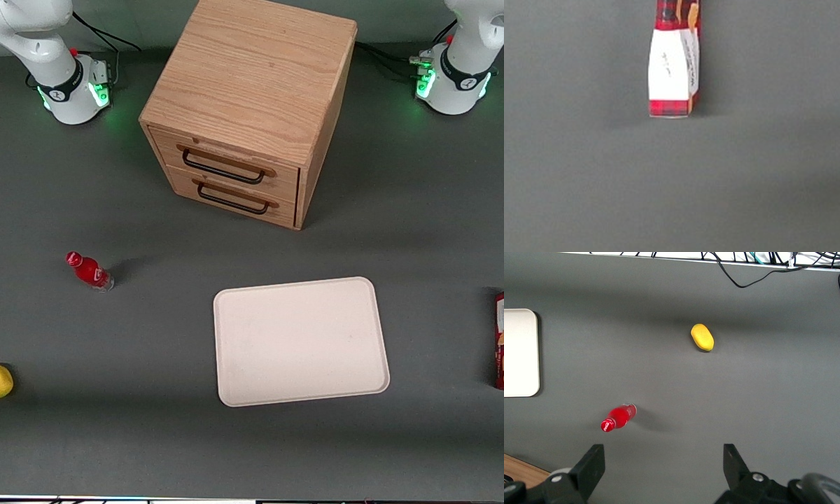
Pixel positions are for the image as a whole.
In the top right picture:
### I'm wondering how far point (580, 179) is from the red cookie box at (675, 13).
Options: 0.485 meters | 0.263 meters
0.263 meters

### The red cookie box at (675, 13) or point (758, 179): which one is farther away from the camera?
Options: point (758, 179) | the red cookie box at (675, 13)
point (758, 179)

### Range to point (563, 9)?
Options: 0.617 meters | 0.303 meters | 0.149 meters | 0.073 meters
0.617 meters

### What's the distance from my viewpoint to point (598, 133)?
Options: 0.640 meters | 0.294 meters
0.640 meters

